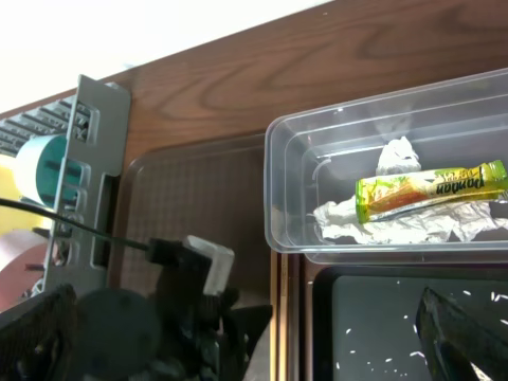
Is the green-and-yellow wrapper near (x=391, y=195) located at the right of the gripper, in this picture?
yes
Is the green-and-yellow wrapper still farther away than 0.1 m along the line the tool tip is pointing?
yes
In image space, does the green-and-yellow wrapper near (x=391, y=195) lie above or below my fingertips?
above
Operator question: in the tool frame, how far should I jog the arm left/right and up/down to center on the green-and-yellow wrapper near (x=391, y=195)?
right by 0.141 m, down by 0.072 m
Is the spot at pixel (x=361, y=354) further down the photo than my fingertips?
yes
